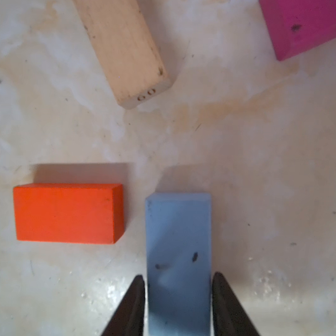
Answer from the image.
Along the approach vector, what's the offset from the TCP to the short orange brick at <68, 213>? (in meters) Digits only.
0.018
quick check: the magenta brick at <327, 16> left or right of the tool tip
right
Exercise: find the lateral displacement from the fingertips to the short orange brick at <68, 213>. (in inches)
left by 2.0
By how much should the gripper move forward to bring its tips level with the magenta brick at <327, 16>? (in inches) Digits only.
1.3
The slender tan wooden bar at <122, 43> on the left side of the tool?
yes
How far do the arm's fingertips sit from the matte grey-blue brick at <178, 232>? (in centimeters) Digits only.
2.7
